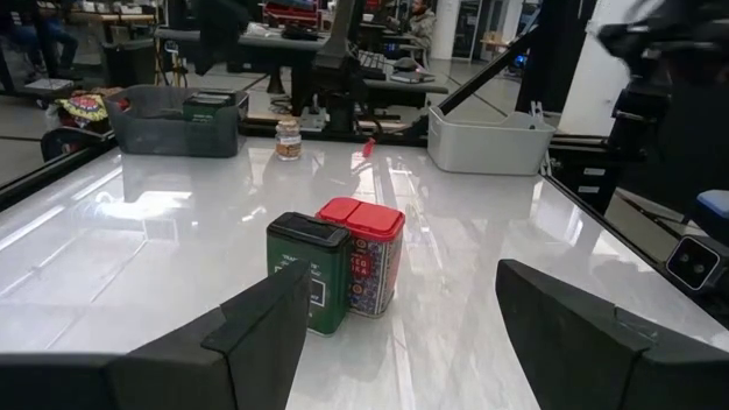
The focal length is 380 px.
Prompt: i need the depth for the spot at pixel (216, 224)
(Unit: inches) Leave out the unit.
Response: 17.1

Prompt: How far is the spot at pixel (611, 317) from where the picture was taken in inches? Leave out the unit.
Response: 2.7

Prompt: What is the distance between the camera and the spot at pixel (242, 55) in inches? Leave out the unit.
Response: 41.8

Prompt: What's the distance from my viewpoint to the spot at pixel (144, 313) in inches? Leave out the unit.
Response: 11.9

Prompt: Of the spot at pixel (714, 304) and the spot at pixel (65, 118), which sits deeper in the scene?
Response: spot at pixel (65, 118)

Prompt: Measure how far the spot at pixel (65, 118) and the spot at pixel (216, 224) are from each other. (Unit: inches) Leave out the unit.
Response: 115.3

